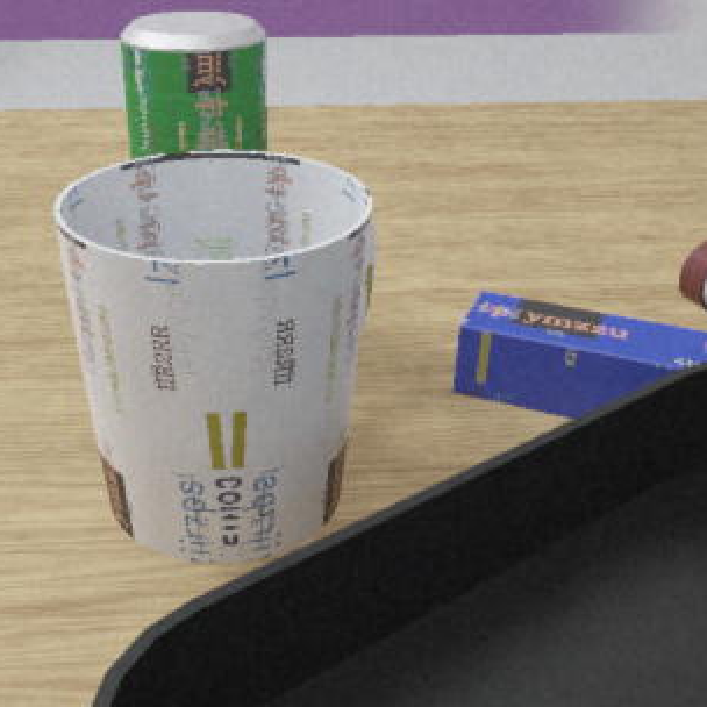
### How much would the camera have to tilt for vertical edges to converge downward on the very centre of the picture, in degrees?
61

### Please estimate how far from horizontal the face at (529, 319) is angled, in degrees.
0

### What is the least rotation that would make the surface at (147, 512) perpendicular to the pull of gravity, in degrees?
86

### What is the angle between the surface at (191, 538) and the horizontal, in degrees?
86

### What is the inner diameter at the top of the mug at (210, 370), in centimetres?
8.8

